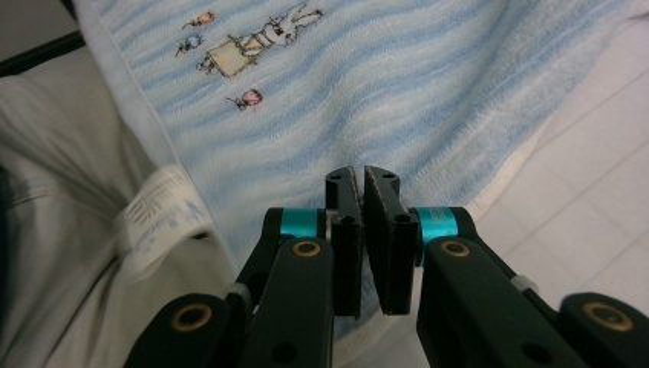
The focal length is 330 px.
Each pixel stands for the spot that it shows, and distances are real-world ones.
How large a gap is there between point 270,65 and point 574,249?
0.136 metres

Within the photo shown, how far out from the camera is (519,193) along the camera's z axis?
113mm

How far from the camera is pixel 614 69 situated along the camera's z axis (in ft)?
0.439

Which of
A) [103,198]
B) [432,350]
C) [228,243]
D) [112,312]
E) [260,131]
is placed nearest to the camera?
[432,350]

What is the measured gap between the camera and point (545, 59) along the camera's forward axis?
0.441 ft

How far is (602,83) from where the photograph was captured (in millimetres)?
131

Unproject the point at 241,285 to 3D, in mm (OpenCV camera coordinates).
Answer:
(-16, 20, 65)

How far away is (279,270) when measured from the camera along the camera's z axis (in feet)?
0.207

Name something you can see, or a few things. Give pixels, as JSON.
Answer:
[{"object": "care label", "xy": [158, 210]}]

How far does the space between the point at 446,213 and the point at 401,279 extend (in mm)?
19

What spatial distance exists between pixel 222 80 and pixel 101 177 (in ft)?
0.477

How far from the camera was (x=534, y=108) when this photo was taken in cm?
12.6

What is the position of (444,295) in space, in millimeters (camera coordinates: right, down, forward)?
(22, 21, 61)

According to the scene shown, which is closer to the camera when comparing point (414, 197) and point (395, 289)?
point (395, 289)

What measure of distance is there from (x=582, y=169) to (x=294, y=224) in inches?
4.09

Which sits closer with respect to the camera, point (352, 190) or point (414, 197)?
point (352, 190)

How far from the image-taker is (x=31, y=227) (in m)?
0.196

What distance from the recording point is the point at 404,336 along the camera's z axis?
86 mm
